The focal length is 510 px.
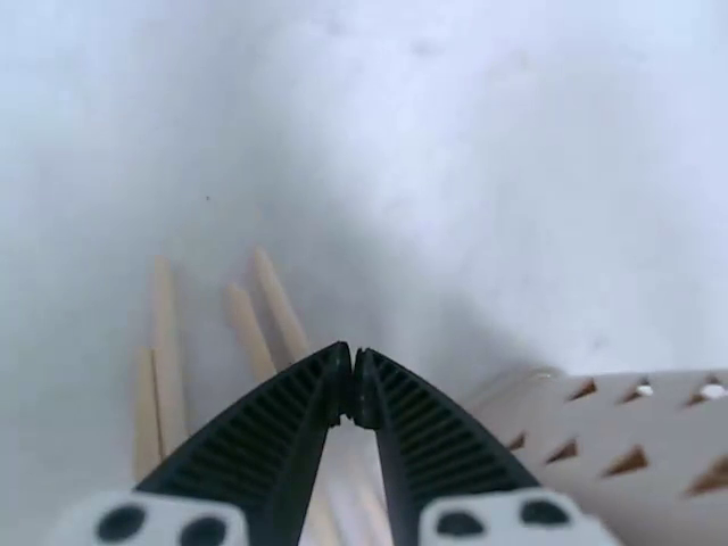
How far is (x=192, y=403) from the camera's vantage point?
12.8cm

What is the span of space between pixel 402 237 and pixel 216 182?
55mm

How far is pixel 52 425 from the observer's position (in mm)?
116

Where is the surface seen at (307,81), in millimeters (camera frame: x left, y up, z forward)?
(20, 56, 150)

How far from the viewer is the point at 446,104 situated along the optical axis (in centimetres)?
16.5

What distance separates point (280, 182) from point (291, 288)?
0.098 feet

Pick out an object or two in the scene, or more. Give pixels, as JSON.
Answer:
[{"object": "basket", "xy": [620, 456]}]

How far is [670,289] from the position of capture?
19.3 cm

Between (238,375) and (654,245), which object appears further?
(654,245)

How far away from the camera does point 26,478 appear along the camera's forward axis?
0.368ft

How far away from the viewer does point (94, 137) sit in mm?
126

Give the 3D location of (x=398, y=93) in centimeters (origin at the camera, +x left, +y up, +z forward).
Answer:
(-0.7, 5.6, 16.1)

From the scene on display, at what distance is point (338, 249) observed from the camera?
148mm

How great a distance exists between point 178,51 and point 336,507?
0.425 feet

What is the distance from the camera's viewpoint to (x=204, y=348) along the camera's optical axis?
0.130m

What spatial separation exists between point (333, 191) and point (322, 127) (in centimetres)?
1.9

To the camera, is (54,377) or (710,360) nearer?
(54,377)

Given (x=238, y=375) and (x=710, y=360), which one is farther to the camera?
(x=710, y=360)
